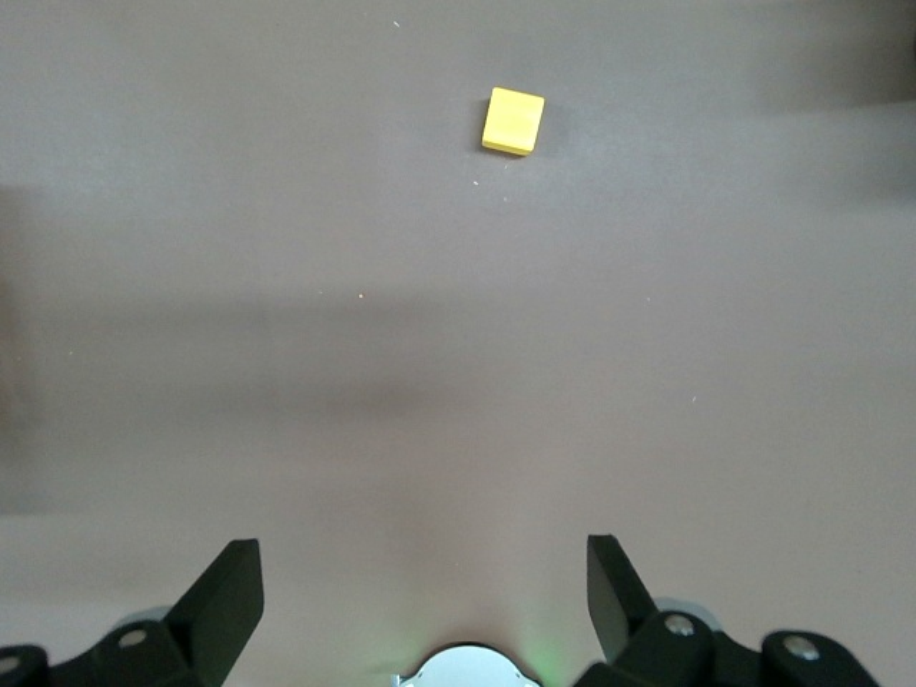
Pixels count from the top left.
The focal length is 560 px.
<question>Any idea how wide the block at 514,120 is in cm?</question>
<answer>5.2</answer>
<question>camera to the block at 514,120 distance pls
I need it in cm.</question>
<answer>52.9</answer>
